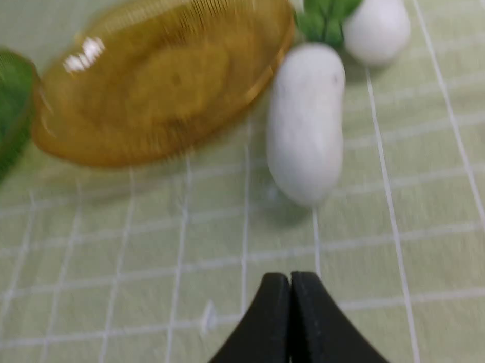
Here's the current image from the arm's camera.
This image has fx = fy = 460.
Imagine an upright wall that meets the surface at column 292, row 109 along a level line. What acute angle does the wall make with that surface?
Roughly 81 degrees.
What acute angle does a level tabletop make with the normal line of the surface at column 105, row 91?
Roughly 73 degrees.
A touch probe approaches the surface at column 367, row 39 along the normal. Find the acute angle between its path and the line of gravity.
Roughly 79 degrees.
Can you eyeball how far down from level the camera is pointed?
Roughly 48 degrees.
